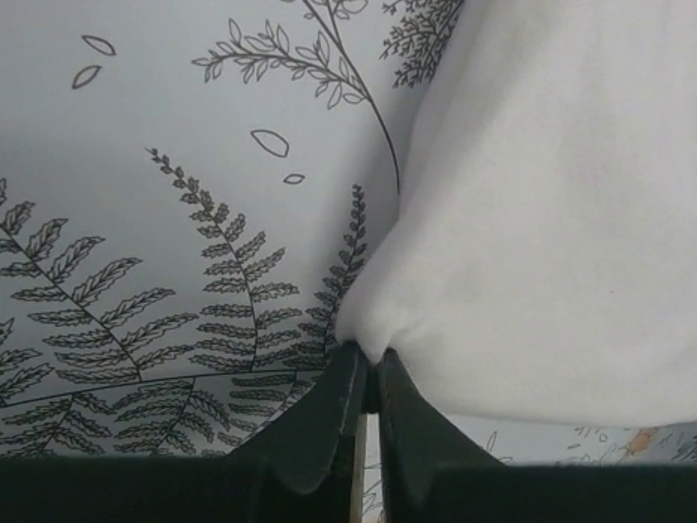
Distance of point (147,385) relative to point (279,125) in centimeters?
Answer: 6.2cm
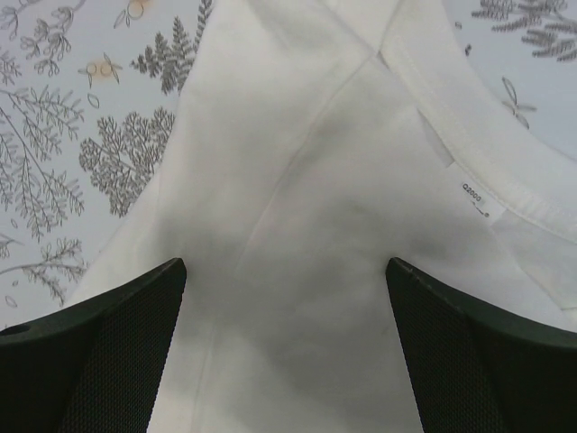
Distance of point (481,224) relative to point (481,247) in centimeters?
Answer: 0.9cm
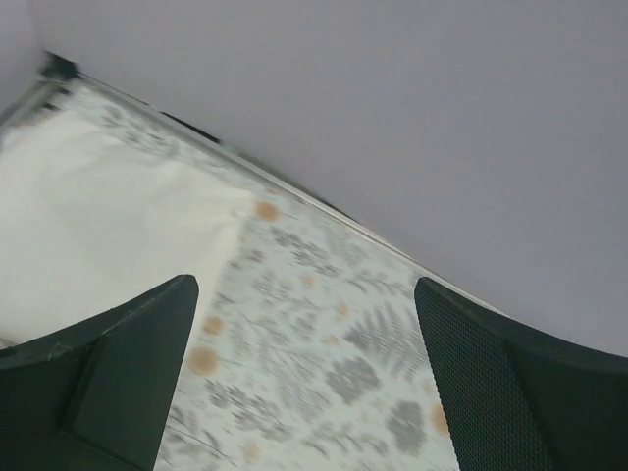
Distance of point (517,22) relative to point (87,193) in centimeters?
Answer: 43.4cm
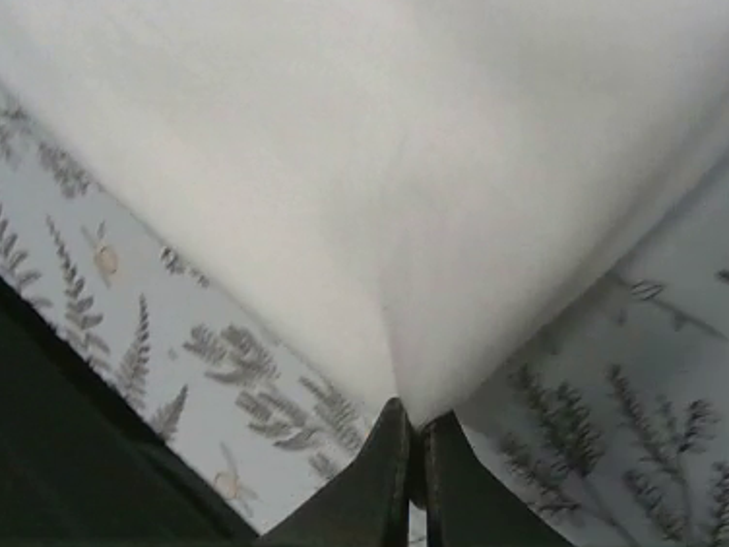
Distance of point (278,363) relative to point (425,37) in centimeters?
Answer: 9.3cm
